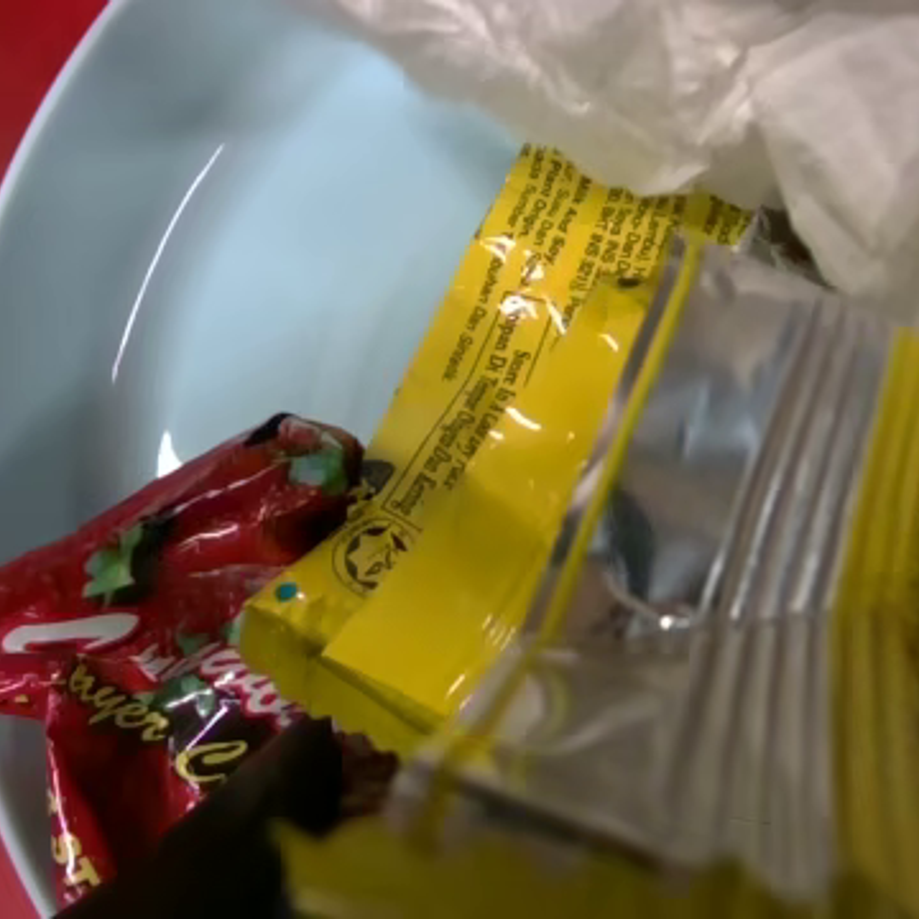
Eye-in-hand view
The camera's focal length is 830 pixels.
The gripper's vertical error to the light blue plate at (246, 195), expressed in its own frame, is 5.6 cm up.
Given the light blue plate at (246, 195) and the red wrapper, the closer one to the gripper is the red wrapper.
